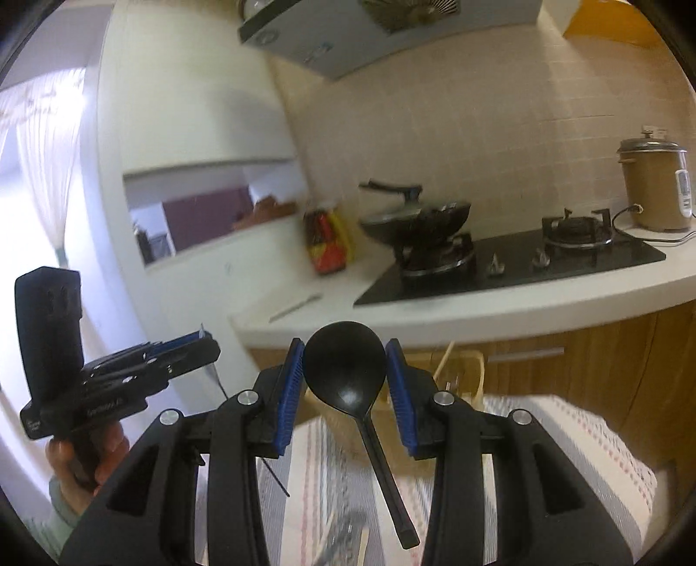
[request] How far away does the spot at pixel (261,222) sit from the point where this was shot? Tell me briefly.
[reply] I'd estimate 979 millimeters.
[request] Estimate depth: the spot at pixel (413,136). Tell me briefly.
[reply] Estimated at 836 millimeters.
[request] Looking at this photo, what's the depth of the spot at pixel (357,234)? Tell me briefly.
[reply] The depth is 1086 millimeters.
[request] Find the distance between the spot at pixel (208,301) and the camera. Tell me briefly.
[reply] Close to 642 millimeters.
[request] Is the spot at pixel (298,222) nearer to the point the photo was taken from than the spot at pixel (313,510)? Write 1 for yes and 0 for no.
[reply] 0
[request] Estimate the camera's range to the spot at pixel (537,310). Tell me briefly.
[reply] The depth is 326 millimeters.
